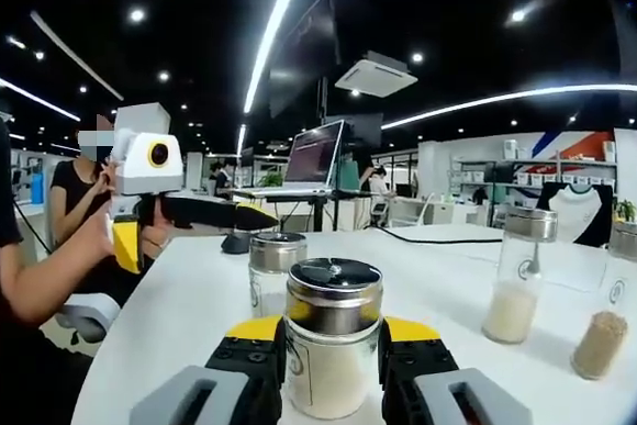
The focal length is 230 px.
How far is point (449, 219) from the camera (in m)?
3.02
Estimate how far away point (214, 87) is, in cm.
355.9
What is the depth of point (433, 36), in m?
2.13
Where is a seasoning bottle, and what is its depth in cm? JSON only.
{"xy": [531, 228], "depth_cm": 13.2}
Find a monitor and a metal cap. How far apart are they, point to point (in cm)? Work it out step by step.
Monitor: at (314, 149), depth ≈ 82.3 cm
Metal cap: at (333, 298), depth ≈ 8.6 cm
Offset in the image plane ≈ 27.7 cm
Depth offset = 82.3 − 8.6 = 73.7 cm
Straight-line distance = √(offset in the image plane² + depth offset²) = √(27.7² + 73.7²) = 78.7 cm
